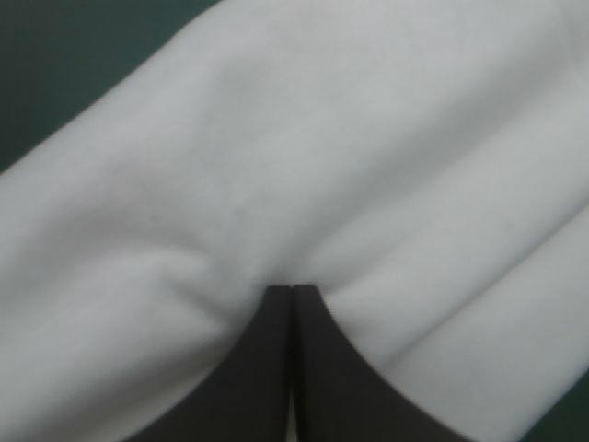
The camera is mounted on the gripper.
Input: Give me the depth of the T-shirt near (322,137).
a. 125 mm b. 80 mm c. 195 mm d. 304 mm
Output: a. 125 mm
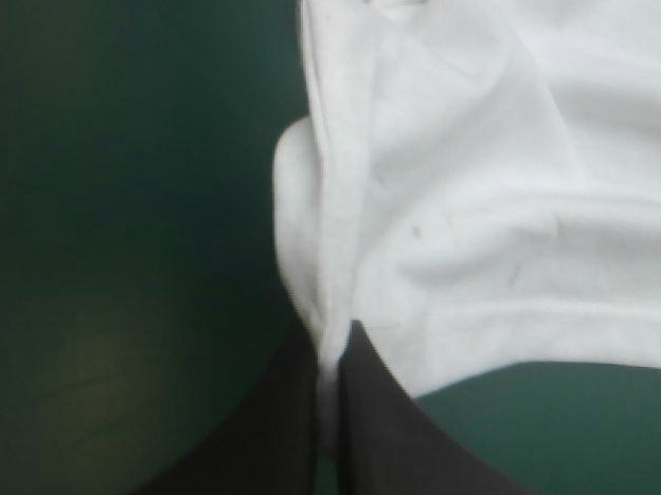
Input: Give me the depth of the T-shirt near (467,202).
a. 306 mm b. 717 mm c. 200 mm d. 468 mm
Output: c. 200 mm
